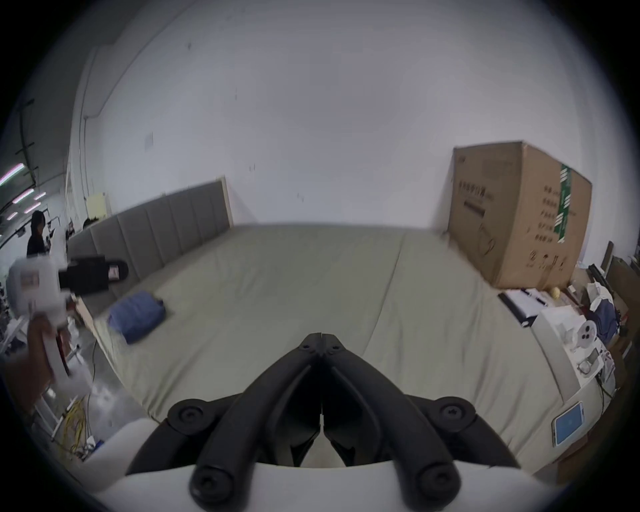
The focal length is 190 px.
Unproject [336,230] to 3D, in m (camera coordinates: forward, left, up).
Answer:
(1.041, -0.093, 0.142)

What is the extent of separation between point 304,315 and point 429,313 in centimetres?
32.8

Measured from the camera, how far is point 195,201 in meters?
0.982

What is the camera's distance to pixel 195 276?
2.221ft

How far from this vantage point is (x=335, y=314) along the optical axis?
46.5 centimetres

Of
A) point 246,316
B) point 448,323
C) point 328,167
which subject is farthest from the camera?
point 328,167

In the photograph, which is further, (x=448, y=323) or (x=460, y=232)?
(x=460, y=232)

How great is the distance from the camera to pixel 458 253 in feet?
2.343

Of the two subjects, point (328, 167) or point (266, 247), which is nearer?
point (266, 247)

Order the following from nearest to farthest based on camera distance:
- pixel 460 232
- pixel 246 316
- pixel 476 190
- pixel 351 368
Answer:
pixel 351 368, pixel 246 316, pixel 476 190, pixel 460 232

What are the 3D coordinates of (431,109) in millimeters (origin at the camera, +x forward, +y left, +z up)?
(712, -612, 804)

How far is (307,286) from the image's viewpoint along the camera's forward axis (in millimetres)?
583

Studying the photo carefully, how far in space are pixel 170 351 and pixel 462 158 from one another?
1381 mm

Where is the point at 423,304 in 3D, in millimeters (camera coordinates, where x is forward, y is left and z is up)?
(462, -284, -132)

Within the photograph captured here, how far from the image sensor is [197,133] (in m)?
1.102

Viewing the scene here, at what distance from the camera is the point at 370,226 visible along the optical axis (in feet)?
3.536

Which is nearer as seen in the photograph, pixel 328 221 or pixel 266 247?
pixel 266 247

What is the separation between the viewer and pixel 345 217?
114.6cm

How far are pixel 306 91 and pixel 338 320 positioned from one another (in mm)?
1201

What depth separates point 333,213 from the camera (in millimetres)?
1154

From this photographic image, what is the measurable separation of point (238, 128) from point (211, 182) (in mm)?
423

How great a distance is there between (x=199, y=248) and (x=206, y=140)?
2.891ft

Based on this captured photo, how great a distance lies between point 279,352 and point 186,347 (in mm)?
245
